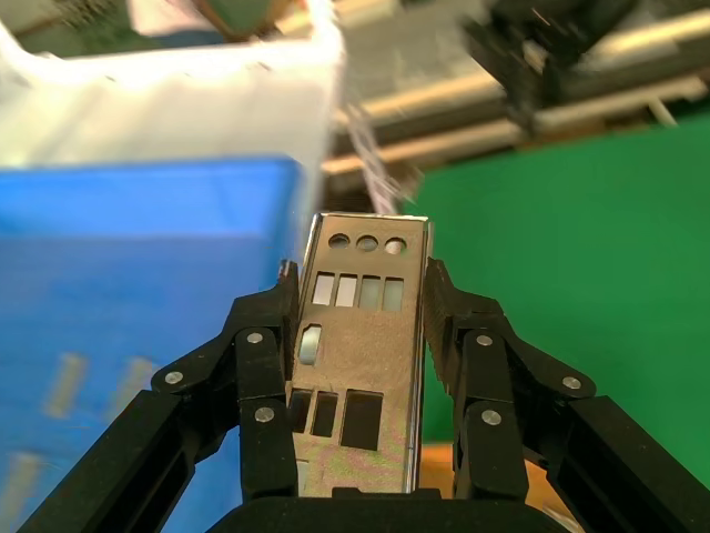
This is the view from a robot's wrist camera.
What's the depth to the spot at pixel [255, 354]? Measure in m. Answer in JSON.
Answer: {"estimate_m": 0.112}
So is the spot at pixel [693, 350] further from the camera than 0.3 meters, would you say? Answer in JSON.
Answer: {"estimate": true}
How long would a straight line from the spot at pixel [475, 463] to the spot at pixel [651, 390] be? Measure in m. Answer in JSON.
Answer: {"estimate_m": 0.513}
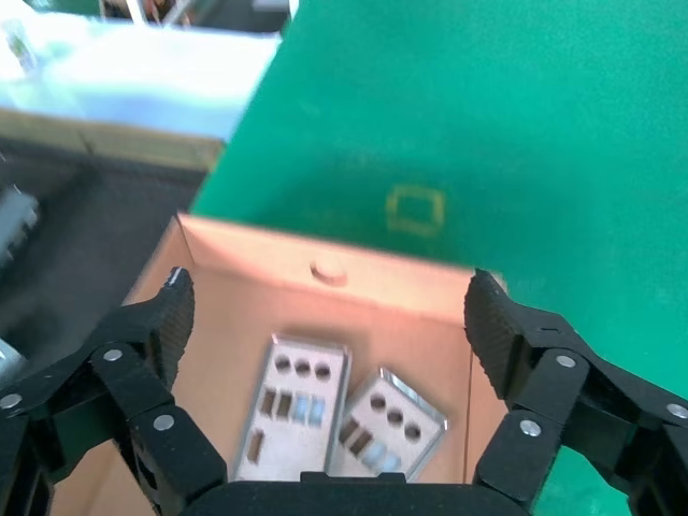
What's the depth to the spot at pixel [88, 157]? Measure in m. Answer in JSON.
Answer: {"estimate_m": 0.407}
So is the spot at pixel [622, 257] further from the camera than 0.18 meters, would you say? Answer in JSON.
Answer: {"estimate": true}
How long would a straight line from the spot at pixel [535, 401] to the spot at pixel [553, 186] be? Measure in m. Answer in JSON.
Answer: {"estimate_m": 0.280}
